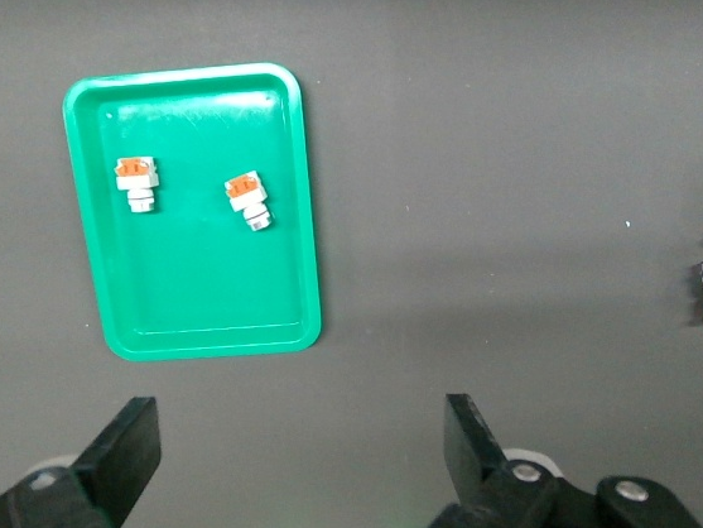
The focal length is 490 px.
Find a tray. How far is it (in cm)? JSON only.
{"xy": [194, 284], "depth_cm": 60.1}
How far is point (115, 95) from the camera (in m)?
0.550
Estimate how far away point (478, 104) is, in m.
0.551
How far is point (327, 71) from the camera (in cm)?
54.7
